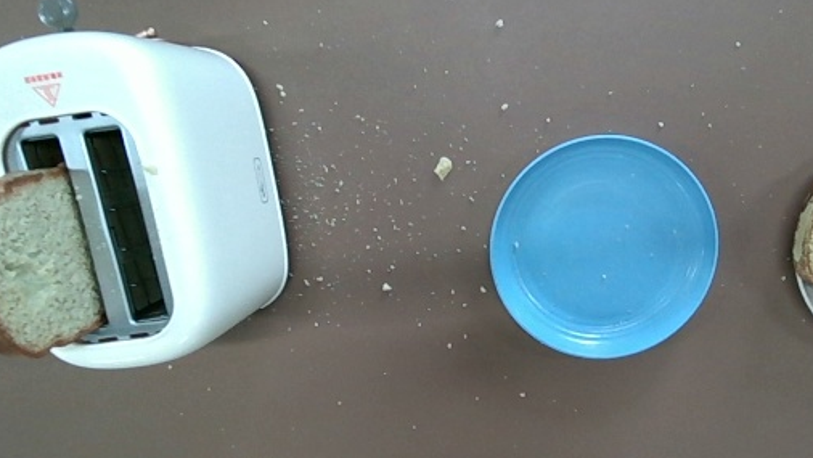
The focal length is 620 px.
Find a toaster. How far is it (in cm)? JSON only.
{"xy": [151, 124], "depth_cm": 38.8}
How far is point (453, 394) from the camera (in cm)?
59.2
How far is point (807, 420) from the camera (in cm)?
59.0
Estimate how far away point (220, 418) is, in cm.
60.1
